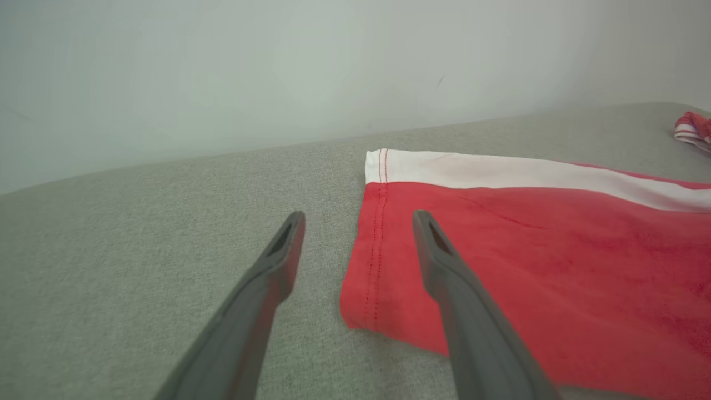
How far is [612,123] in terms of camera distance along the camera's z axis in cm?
38.5

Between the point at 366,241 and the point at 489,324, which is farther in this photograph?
the point at 366,241

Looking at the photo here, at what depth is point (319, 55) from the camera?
372 mm

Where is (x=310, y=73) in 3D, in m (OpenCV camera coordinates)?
(-0.066, -0.200, 0.384)

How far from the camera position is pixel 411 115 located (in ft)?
1.54

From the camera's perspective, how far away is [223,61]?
13.70 inches

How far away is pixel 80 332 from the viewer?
143 millimetres

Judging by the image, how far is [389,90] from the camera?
1.413 ft

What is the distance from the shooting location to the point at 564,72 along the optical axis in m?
0.48

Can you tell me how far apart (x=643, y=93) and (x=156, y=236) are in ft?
3.01

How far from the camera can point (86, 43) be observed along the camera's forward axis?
29.6 cm

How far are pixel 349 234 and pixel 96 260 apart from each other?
17.7 centimetres

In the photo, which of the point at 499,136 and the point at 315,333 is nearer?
the point at 315,333

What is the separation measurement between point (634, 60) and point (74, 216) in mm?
894

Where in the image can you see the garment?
(545, 267)

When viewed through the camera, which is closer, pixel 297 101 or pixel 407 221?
pixel 407 221

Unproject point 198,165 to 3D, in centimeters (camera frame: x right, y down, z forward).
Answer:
(-15.6, -4.5, 26.1)

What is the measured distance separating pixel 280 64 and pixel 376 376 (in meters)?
0.39
